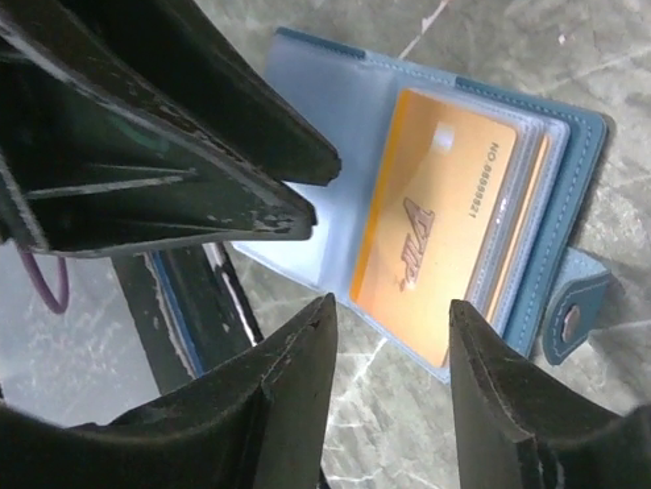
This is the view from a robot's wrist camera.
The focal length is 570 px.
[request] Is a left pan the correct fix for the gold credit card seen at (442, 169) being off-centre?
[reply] no
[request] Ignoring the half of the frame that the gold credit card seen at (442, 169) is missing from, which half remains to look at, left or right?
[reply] right
